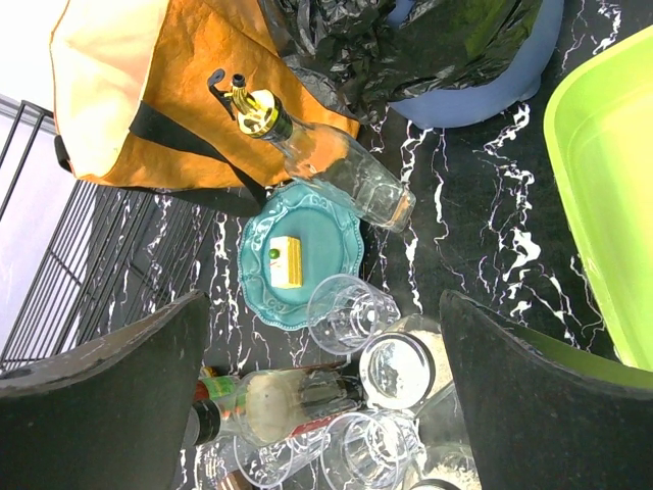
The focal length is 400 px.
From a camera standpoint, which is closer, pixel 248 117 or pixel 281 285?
pixel 248 117

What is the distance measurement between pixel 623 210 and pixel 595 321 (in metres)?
0.11

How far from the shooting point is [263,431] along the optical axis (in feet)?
1.08

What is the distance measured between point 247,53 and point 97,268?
620 mm

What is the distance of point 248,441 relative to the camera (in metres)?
0.33

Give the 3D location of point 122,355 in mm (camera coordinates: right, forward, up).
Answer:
(-45, 86, -23)

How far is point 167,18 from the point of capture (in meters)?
0.34

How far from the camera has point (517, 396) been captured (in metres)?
0.09

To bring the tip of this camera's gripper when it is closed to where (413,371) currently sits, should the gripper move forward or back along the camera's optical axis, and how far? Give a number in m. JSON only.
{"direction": "forward", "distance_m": 0.205}

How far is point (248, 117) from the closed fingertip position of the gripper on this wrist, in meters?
0.18

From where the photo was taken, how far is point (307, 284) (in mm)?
542

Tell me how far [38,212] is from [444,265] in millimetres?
824

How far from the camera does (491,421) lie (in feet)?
0.34

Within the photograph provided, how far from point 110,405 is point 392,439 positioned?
389 mm

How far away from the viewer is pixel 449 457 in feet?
1.37

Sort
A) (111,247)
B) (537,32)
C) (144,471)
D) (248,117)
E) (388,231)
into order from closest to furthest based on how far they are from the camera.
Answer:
(144,471) < (248,117) < (537,32) < (388,231) < (111,247)

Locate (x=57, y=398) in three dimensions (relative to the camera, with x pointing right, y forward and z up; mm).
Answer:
(-45, 65, -25)

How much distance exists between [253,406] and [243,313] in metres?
0.28

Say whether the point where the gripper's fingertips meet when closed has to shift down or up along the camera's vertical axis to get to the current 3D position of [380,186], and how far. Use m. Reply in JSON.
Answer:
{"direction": "up", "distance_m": 0.083}

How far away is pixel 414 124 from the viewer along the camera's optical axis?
0.49 metres

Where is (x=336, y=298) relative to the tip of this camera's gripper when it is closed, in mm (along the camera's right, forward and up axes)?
(9, 328, -39)

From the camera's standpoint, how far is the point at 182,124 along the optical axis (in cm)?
42.9

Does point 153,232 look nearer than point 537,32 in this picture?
No

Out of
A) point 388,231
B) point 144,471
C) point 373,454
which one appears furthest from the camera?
point 388,231

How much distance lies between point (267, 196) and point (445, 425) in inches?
15.64

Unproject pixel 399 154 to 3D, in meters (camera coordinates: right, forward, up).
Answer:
(0.089, 0.518, 0.123)

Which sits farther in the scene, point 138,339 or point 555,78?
point 555,78
